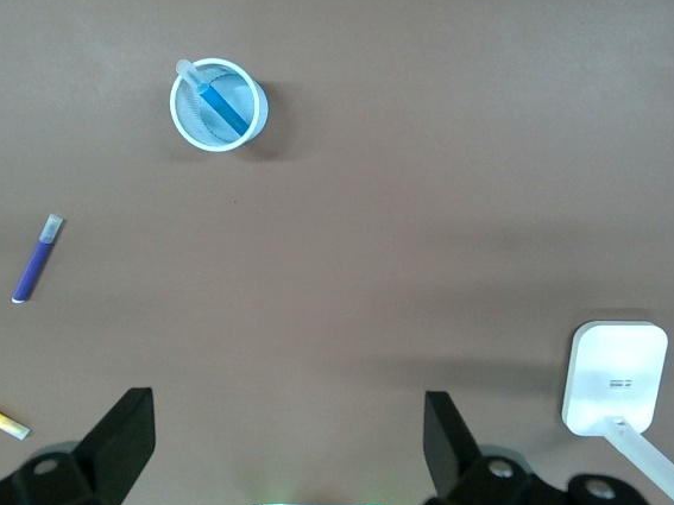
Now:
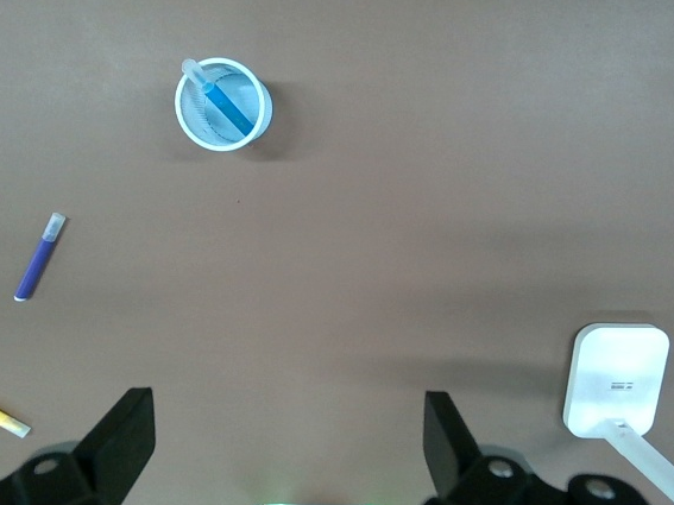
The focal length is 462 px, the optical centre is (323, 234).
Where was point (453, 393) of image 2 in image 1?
[453, 393]
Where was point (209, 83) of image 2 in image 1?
[204, 84]
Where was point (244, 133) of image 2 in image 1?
[239, 133]
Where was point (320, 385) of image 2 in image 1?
[318, 385]
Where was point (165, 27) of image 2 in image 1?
[160, 28]
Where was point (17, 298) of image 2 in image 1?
[15, 300]
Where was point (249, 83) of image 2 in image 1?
[244, 83]
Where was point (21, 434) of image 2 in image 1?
[21, 436]
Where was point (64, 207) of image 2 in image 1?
[61, 208]
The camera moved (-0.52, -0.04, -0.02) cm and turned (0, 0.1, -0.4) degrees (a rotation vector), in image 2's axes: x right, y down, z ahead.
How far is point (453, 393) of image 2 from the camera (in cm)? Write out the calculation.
Match in image 1: (453, 393)
Lens distortion: small
Corrected for the turn = (453, 393) rotated by (0, -0.1, 0.4) degrees = (451, 394)
Parallax in x = 451 - 453 = -2 px, too small to triangulate
Depth by eye ≈ 63.8 cm
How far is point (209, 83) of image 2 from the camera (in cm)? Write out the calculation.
Match in image 1: (204, 84)
Lens distortion: small
Corrected for the turn = (204, 84) rotated by (0, -0.1, 0.4) degrees = (204, 83)
Parallax in x = 204 - 209 = -5 px, too small to triangulate
Depth by eye ≈ 46.1 cm
